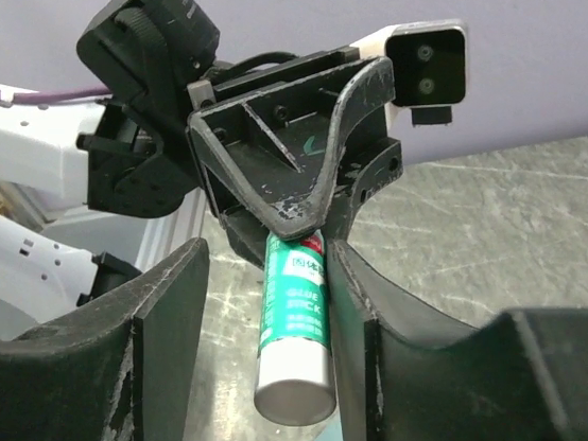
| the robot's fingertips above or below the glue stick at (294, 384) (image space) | above |
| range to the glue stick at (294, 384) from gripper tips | 5.2 centimeters |
